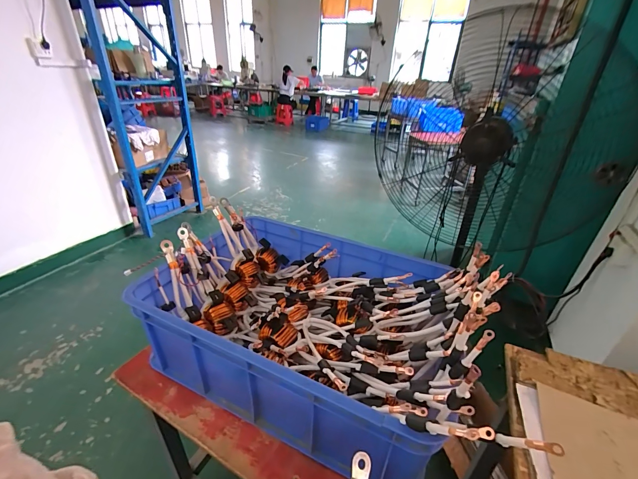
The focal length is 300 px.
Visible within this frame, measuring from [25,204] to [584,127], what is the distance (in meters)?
3.447

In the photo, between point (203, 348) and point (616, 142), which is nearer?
point (203, 348)

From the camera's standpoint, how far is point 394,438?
0.406 m

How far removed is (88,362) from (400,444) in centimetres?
180.2

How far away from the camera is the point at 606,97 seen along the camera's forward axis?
54.26 inches

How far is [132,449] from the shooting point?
1320 mm

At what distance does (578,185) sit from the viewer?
59.78 inches

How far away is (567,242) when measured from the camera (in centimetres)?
160.7

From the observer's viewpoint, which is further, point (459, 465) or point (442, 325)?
point (459, 465)

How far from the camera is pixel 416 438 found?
373mm

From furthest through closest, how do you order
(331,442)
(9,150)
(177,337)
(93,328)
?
(9,150), (93,328), (177,337), (331,442)

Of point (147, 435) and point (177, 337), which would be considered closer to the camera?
point (177, 337)

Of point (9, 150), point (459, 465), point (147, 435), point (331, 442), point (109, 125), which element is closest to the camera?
point (331, 442)

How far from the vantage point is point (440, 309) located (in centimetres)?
57.5

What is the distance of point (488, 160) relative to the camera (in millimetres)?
1105

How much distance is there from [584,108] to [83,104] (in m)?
3.037

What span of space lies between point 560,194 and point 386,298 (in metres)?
1.451

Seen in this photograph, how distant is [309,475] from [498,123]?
1.114 m

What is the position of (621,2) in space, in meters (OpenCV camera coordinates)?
(1.319, -1.032, 1.315)

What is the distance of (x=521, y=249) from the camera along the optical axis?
170.7 centimetres

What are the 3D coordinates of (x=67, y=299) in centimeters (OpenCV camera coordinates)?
(-173.4, 41.6, 208.3)

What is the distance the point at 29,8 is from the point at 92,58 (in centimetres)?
35.9

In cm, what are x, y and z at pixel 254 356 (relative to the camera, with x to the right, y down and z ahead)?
(-10.1, 18.3, 47.3)
